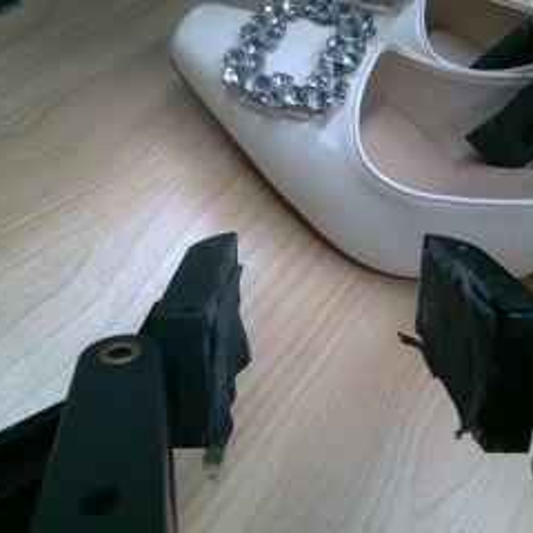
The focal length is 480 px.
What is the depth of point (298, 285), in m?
0.171
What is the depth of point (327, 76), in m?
0.156
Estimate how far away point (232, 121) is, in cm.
16.9
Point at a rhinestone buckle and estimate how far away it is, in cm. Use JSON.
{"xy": [269, 92], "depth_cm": 15.5}
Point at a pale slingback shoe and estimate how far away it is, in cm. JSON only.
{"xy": [391, 152], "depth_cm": 19.9}
